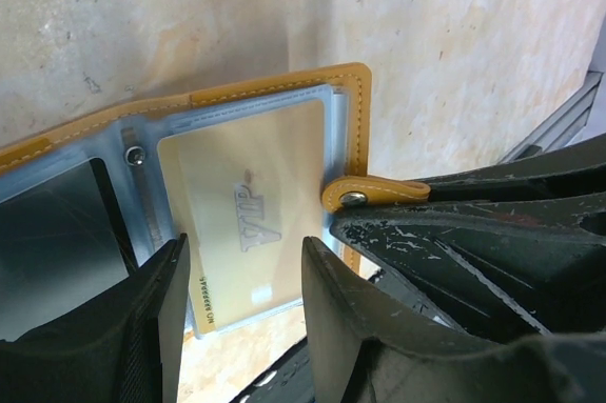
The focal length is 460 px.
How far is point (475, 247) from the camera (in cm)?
14.9
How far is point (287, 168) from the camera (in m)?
0.150
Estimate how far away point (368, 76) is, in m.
0.143
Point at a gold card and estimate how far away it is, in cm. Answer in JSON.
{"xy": [241, 165], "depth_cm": 14.2}
